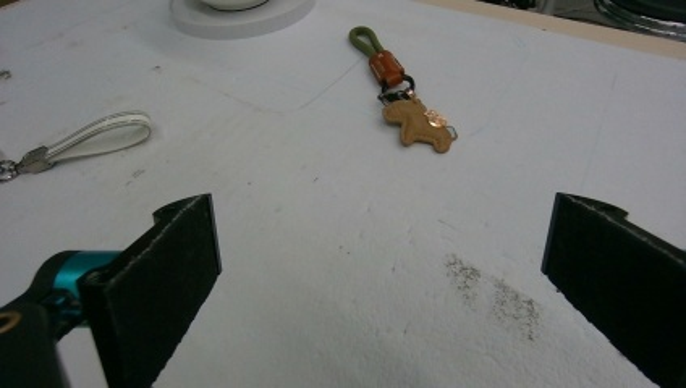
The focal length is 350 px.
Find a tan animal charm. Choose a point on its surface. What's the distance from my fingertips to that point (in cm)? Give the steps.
Where the fingertips would meet: at (370, 214), depth ≈ 11.2 cm
Tan animal charm: at (424, 128), depth ≈ 25.1 cm
Forward = object depth - fingertip depth = 25.1 - 11.2 = 13.9 cm
Right of the fingertips ≈ 5.0 cm
Down from the fingertips ≈ -5.3 cm
Straight-line distance = √(forward² + right² + down²) = √(13.9² + 5.0² + (-5.3)²) = 15.7 cm
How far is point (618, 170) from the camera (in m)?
0.228
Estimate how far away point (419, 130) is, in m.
0.251
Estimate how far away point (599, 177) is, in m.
0.225
